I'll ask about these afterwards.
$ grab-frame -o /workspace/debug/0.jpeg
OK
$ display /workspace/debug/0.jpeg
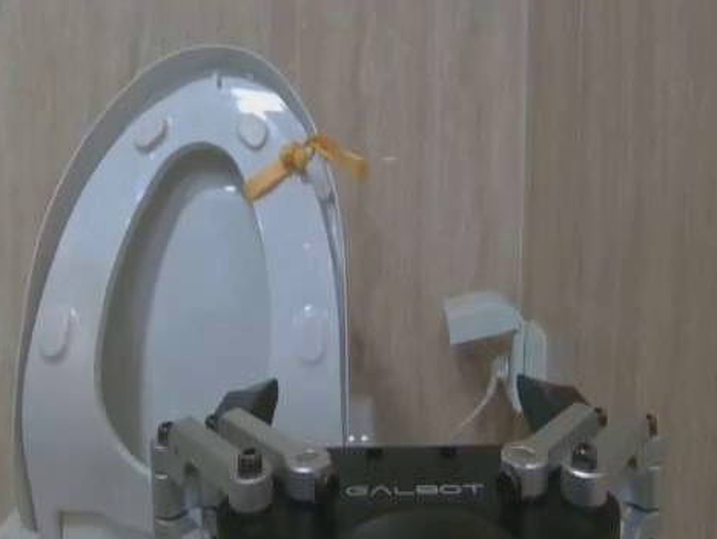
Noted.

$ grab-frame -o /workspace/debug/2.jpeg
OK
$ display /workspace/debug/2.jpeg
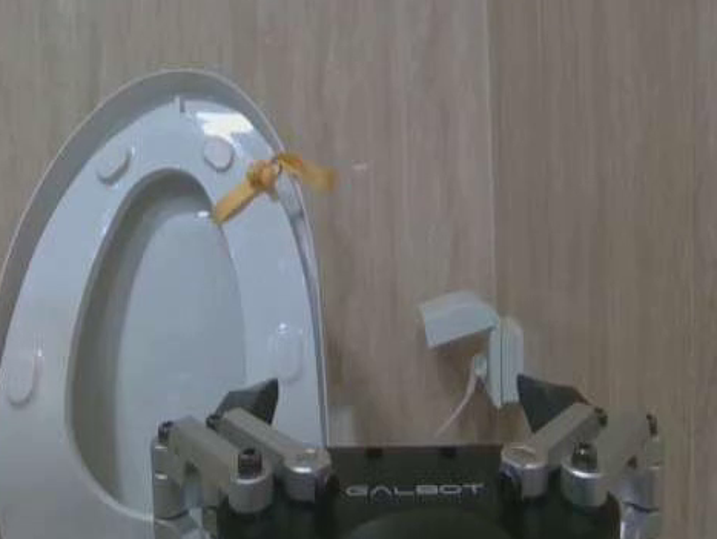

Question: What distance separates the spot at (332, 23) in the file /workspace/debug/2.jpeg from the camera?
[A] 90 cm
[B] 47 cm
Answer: A

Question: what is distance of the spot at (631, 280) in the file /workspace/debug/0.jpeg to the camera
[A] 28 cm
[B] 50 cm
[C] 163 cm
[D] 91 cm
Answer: B

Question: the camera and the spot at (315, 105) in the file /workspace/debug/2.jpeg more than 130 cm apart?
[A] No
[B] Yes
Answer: A

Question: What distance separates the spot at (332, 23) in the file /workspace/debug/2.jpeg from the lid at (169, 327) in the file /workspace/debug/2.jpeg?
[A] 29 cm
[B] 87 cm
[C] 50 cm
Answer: C

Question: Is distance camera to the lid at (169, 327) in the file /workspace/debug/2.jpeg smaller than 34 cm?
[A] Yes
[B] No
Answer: B

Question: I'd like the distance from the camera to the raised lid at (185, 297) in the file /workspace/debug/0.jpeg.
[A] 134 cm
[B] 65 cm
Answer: B

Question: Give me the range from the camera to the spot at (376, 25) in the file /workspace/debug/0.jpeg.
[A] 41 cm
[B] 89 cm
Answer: B

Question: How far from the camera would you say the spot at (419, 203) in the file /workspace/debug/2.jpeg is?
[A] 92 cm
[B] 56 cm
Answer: A

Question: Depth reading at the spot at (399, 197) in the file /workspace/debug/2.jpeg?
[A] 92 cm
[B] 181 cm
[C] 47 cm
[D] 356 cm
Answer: A

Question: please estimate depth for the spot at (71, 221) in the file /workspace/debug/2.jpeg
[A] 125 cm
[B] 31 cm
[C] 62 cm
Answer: C

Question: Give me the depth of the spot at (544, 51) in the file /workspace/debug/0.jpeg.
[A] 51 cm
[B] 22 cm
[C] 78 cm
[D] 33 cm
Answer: C

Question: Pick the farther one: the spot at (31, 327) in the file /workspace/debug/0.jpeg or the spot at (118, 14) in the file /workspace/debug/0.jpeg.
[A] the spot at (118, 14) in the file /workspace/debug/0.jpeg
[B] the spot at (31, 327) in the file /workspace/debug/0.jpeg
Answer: A

